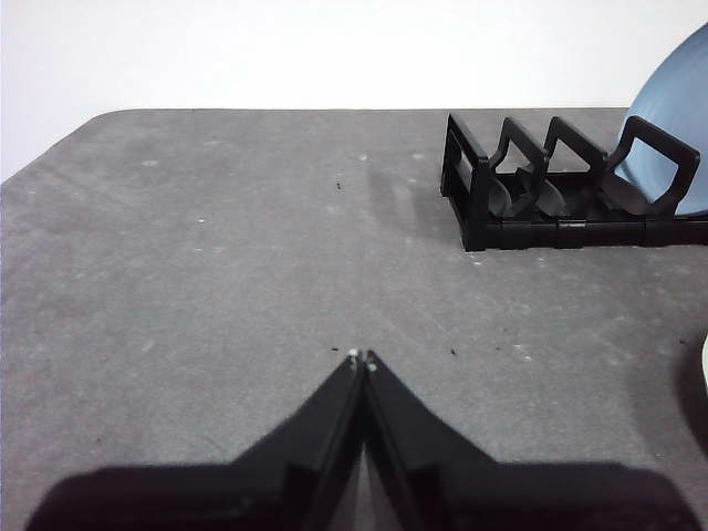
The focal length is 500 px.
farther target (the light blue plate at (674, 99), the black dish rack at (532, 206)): light blue plate
